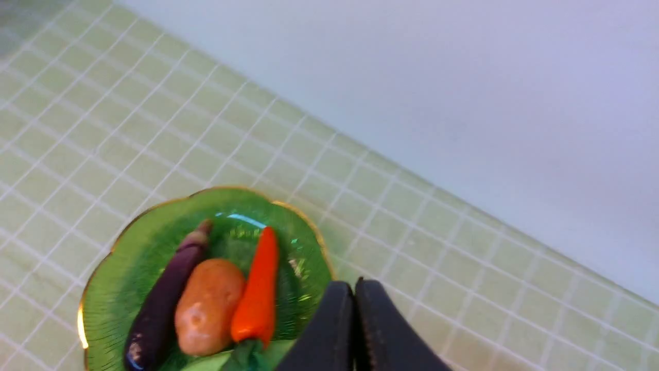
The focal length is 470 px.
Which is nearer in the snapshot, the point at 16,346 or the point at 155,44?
the point at 16,346

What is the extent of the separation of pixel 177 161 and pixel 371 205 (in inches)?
9.13

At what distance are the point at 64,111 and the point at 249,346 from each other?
0.382 metres

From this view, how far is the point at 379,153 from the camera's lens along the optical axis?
0.570m

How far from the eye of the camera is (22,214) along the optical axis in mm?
504

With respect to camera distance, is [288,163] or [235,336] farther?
[288,163]

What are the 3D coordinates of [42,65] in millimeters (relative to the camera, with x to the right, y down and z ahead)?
(-356, -155, 581)

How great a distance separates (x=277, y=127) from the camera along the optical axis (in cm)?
57.7

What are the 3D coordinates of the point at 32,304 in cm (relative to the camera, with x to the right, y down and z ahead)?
(-29.5, 11.4, 46.5)

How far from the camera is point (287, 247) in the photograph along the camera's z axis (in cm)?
46.0

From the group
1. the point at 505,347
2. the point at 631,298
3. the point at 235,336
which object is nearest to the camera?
the point at 505,347

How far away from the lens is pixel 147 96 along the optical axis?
1.902 feet

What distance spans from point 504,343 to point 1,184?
0.581 metres

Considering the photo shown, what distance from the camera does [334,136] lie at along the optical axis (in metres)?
0.577

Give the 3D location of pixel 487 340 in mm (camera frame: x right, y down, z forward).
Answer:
(37, 35, 110)

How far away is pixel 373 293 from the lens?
9.8 cm

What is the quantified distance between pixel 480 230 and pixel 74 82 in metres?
0.523

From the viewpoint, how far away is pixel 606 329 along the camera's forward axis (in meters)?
0.511

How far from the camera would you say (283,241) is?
1.518 feet

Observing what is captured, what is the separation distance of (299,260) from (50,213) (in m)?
0.281

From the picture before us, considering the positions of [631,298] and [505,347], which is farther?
[631,298]

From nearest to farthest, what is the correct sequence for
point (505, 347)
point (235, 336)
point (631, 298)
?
point (505, 347) → point (235, 336) → point (631, 298)

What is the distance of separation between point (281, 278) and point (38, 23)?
1.566 ft
